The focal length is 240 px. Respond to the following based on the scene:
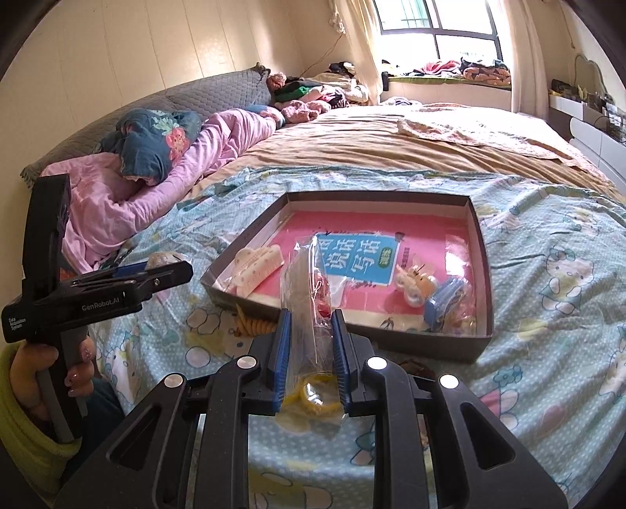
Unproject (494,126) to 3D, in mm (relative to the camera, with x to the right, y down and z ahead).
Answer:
(760, -542, 656)

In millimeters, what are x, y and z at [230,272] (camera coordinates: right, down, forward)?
(-108, 20, 310)

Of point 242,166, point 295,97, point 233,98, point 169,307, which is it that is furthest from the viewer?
point 295,97

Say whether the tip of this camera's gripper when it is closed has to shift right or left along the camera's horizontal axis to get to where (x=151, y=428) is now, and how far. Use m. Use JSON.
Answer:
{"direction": "left", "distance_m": 0.047}

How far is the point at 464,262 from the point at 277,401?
10.16 inches

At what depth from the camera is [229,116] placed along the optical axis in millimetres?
935

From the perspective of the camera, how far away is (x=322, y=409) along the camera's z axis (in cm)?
15.4

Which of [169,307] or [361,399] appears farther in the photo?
[169,307]

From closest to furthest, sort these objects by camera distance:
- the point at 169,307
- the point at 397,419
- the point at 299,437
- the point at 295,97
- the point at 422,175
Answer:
the point at 397,419
the point at 299,437
the point at 169,307
the point at 422,175
the point at 295,97

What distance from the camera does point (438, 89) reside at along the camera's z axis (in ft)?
6.089

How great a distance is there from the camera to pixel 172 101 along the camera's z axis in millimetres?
1185

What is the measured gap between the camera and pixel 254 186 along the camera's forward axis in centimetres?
59.6

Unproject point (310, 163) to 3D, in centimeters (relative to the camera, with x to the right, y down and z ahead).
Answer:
(0.1, -26.6, 64.1)

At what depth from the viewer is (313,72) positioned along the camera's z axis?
225.4cm

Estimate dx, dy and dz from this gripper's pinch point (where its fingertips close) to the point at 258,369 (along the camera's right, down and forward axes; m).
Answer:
(-0.019, 0.001, -0.055)

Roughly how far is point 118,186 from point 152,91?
131.6 centimetres

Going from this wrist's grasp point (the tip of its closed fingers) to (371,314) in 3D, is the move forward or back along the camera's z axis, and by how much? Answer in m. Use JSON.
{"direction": "forward", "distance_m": 0.091}

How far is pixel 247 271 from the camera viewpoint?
0.274 meters

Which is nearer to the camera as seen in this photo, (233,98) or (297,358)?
(297,358)

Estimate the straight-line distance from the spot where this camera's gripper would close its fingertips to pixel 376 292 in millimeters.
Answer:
129

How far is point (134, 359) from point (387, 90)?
9.796 ft

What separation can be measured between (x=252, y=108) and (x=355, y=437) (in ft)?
4.910

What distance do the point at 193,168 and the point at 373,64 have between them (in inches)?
89.00

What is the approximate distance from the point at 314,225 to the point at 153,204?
52.9cm

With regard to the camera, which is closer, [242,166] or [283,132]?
[242,166]

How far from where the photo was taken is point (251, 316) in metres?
0.240

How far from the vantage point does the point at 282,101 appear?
1.858m
